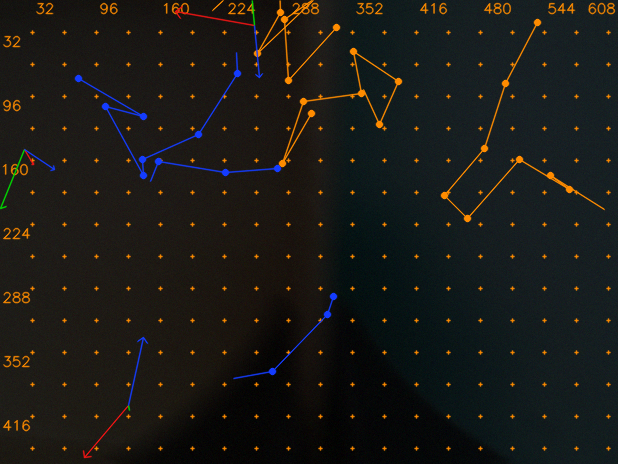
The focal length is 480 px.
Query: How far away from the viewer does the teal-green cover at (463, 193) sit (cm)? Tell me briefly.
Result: 31.5 centimetres, roughly.
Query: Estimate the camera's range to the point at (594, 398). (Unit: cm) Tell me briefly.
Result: Depth: 27.3 centimetres.
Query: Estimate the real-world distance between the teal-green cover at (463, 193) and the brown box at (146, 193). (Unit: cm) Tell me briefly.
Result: Best guess: 21.9 centimetres.
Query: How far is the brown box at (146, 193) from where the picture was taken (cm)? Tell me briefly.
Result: 16.4 centimetres or so.
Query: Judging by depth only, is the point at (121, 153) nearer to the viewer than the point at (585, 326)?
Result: Yes
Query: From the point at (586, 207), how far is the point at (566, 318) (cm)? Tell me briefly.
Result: Best guess: 6.8 centimetres.
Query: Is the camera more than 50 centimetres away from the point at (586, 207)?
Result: No
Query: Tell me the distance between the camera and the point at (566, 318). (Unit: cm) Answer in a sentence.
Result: It's roughly 28.5 centimetres from the lens.
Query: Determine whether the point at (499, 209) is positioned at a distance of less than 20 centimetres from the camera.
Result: No
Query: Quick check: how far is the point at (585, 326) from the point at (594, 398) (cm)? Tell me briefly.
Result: Around 4.0 centimetres, point to point.
